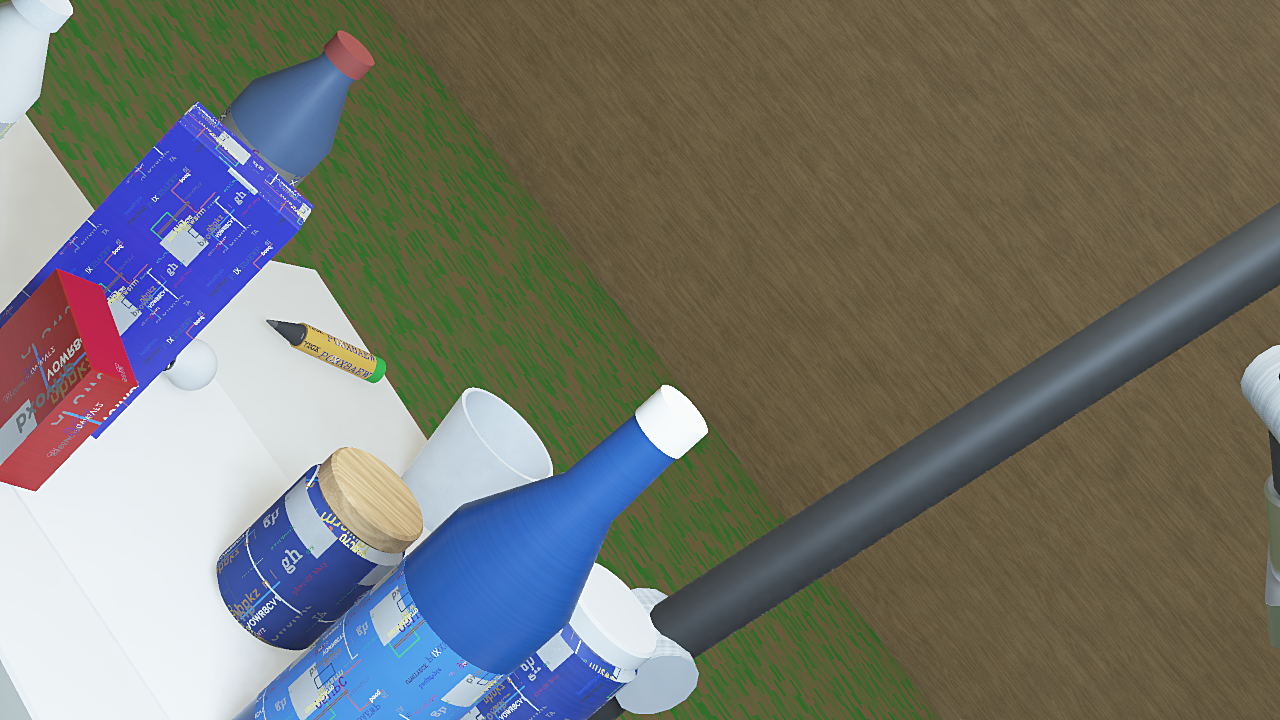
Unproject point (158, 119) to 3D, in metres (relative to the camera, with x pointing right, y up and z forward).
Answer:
(-0.792, 0.395, 3.359)

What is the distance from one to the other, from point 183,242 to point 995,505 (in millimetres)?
3223

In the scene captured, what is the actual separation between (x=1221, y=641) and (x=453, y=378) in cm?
160.2

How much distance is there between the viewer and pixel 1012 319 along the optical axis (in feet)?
13.555

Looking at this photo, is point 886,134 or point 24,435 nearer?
point 24,435

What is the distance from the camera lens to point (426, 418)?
333.1 centimetres

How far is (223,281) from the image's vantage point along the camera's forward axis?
109.9cm

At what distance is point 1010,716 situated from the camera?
13.563 ft

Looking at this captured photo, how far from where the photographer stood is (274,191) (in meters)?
1.095

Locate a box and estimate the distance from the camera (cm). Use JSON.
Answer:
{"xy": [178, 241], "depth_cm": 109.1}

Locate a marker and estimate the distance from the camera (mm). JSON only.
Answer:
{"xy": [331, 350], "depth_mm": 1415}

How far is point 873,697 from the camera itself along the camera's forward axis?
13.052ft

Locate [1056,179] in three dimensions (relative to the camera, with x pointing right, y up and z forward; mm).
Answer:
(835, 362, 4096)

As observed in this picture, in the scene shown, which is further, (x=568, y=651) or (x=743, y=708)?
(x=743, y=708)

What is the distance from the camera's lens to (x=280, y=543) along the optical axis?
1.101m

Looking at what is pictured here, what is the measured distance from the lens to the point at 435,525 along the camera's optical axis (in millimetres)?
1366

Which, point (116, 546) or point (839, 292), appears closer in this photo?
point (116, 546)

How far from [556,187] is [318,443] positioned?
127.17 inches

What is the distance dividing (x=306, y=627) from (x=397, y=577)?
0.555 ft
